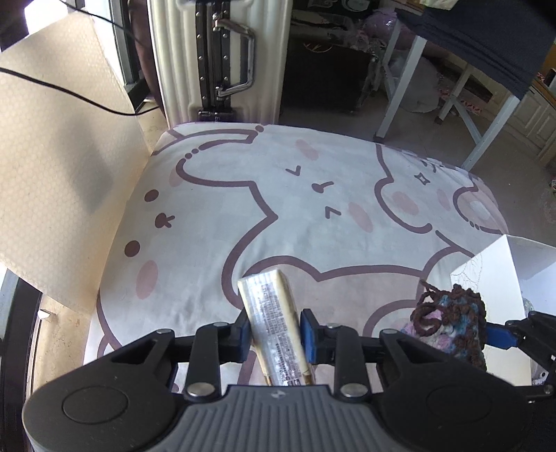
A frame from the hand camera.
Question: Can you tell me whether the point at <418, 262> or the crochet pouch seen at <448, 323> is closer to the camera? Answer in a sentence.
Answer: The crochet pouch seen at <448, 323> is closer.

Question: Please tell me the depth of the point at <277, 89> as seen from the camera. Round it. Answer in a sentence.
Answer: That's 39 cm.

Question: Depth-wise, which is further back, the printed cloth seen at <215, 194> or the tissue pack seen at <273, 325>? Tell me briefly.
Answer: The printed cloth, I'd say.

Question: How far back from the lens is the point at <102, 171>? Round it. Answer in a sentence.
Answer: It's 29 cm away.

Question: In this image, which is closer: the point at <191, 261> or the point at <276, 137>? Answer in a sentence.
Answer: That's the point at <191, 261>.

